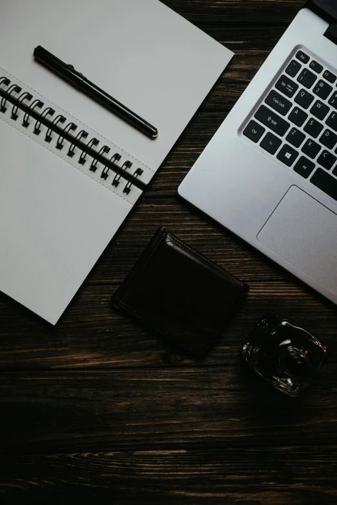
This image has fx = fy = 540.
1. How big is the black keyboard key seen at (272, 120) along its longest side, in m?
0.034 meters
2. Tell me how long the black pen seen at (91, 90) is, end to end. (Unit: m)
0.147 meters
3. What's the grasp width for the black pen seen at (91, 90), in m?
0.012 meters
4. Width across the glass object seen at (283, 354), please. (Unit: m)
0.072 meters
